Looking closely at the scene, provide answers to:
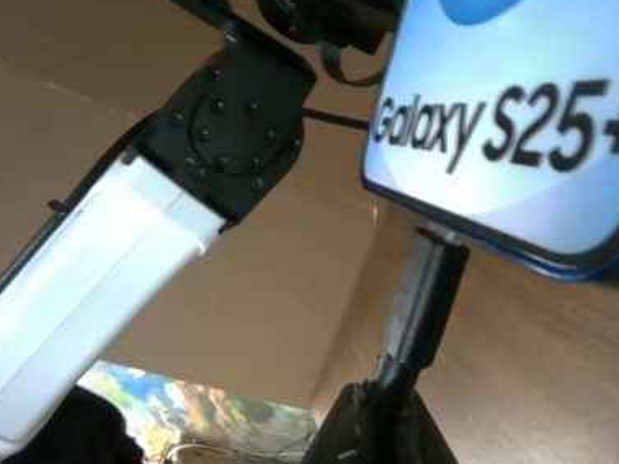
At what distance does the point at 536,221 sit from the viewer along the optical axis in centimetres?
5.0

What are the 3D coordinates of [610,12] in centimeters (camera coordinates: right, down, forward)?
(2.8, -2.1, 4.5)

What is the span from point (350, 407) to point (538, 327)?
440mm

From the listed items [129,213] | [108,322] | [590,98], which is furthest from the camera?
[108,322]

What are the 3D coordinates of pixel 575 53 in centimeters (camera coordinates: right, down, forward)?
(2.6, -1.8, 4.9)

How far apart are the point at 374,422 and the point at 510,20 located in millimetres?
59

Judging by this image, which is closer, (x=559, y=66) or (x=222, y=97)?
(x=559, y=66)

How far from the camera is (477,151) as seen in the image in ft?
0.207

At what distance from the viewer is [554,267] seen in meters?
0.047

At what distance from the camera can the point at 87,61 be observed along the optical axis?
792mm

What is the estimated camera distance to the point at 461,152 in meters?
0.066

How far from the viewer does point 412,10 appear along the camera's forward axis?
93mm

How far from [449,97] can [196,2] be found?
0.578 feet

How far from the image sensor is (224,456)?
2.427 metres

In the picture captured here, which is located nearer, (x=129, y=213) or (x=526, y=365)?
(x=129, y=213)

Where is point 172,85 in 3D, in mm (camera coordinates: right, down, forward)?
(-197, -215, 808)

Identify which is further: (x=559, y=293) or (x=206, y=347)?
(x=206, y=347)

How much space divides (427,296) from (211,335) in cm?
92.9

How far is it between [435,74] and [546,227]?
3.9 centimetres

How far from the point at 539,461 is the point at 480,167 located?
0.440m

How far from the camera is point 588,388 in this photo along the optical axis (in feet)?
1.278

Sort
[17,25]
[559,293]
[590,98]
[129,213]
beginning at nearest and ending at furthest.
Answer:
[590,98], [129,213], [559,293], [17,25]

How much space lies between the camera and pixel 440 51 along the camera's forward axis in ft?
0.258
